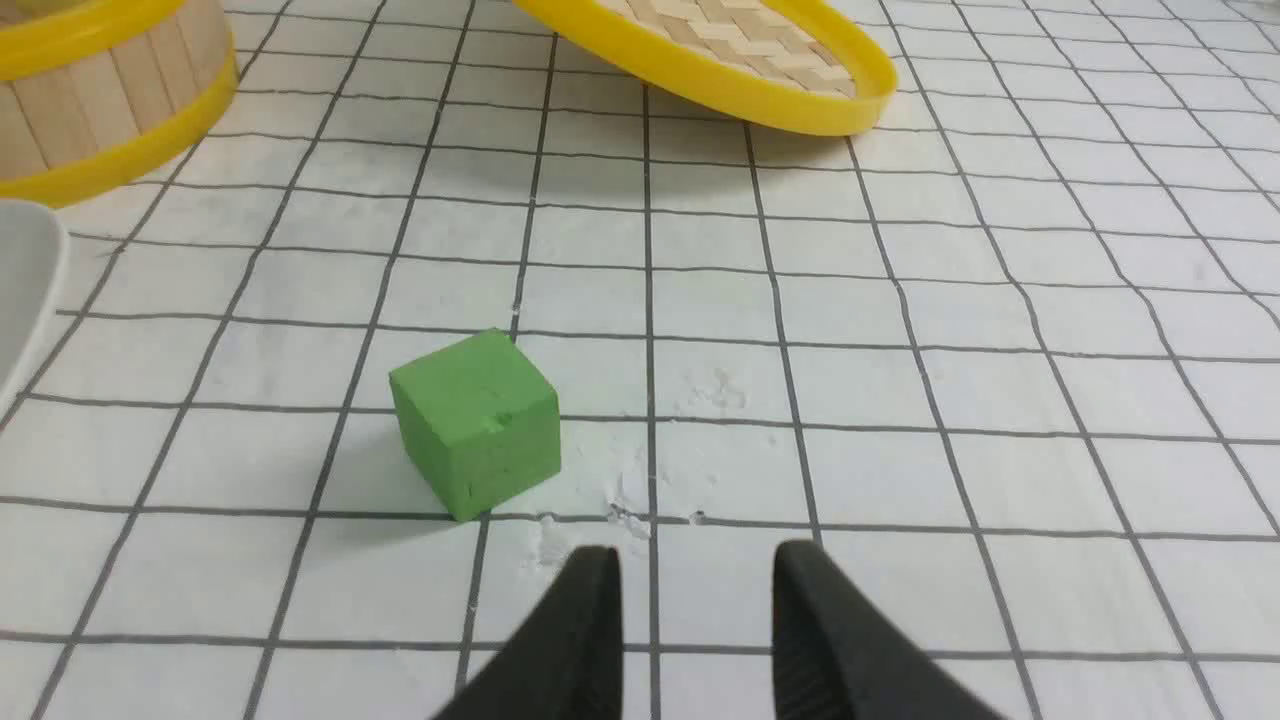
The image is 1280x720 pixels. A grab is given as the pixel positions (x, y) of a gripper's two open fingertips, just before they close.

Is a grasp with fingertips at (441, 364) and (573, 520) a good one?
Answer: Yes

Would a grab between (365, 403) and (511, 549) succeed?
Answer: Yes

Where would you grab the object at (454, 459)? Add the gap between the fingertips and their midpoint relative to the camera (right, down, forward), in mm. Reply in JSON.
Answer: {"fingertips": [[389, 490], [563, 407]], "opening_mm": 57, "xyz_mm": [-53, 21, 268]}

